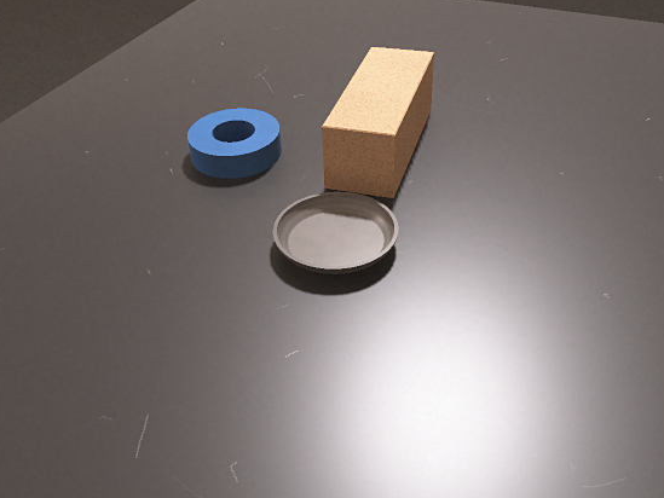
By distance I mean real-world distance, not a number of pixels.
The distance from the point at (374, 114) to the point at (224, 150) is 110mm.
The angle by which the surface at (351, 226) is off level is 0°.
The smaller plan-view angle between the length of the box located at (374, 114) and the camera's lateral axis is 73°.
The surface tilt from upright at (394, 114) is 89°.
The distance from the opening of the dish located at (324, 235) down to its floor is 10mm.
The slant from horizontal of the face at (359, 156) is 90°.
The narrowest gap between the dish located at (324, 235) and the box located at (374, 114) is 17mm.
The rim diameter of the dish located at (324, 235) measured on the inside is 72mm.
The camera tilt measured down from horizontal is 39°.
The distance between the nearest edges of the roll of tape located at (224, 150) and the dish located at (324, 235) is 61mm.
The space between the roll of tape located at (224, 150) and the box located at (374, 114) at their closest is 45mm.
